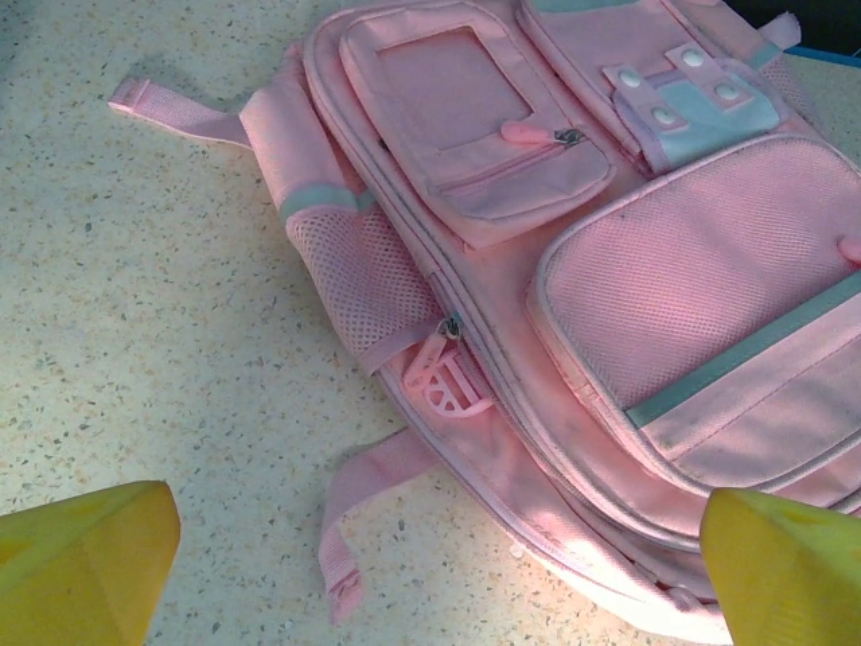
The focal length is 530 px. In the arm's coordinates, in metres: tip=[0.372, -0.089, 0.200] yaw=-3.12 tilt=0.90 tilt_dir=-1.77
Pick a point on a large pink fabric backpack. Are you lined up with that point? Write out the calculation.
Large pink fabric backpack: at (606, 269)
Where the gripper would land if lowered straight down: (343, 531)
Offset right in the picture ≈ 0.109 m
Offset up in the picture ≈ 0.116 m
Picture right, in the arm's axes = (cos(yaw), sin(yaw)) = (cos(-3.12), sin(-3.12)) = (-1.000, -0.022)
Picture up, in the arm's axes = (-sin(yaw), cos(yaw)) = (0.022, -1.000)
Move = offset right * picture right + offset up * picture up = 0.109 * (-1.000, -0.022) + 0.116 * (0.022, -1.000) = (-0.106, -0.118) m
Target = tip + move = (0.372, -0.089) + (-0.106, -0.118) = (0.266, -0.207) m
Length of the move = sqrt((-0.106)^2 + (-0.118)^2) = 0.159 m
Lined up (within 0.02 m)? 0.159 >= 0.02, so no
